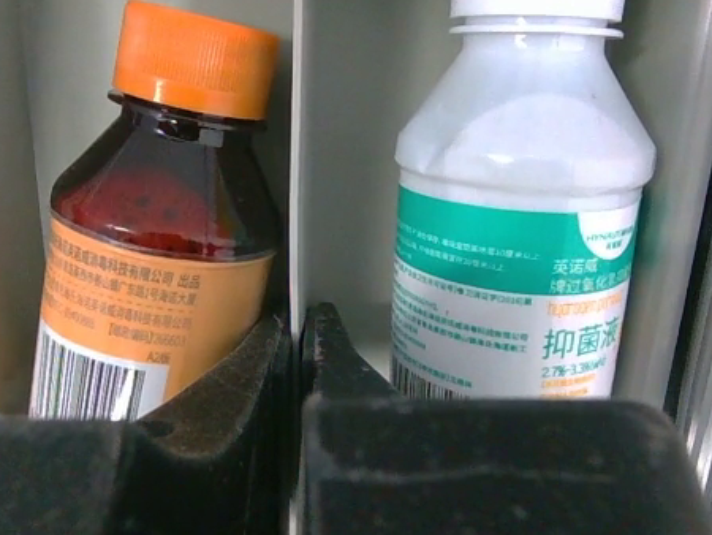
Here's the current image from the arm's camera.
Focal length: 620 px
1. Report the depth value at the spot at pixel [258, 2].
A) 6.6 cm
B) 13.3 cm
B
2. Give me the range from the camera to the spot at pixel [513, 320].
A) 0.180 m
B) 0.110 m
B
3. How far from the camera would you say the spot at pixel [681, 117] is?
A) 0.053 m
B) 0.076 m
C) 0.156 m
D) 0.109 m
D
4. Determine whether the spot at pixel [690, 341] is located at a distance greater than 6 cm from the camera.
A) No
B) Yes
B
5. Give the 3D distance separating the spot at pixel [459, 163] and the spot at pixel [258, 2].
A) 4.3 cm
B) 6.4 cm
B
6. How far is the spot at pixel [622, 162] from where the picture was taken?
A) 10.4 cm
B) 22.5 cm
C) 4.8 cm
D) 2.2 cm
A
